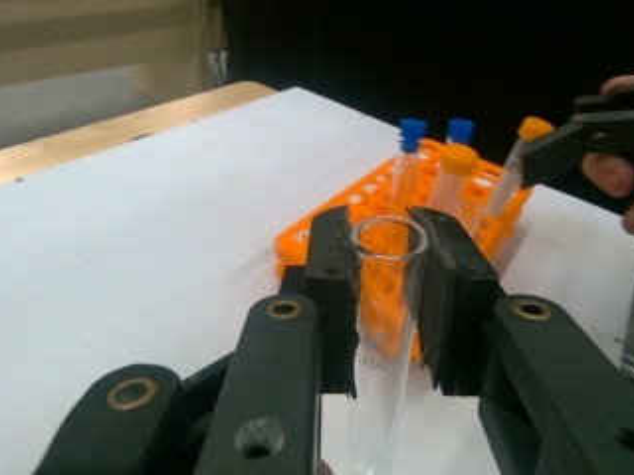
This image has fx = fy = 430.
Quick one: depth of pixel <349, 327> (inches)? 3.2in.
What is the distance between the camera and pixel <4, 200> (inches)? 14.9in.
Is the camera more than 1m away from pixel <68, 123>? Yes.
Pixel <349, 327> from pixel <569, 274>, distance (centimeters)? 36.6cm.
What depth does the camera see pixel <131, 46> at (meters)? 1.624m.
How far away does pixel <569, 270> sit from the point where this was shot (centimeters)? 37.7cm.
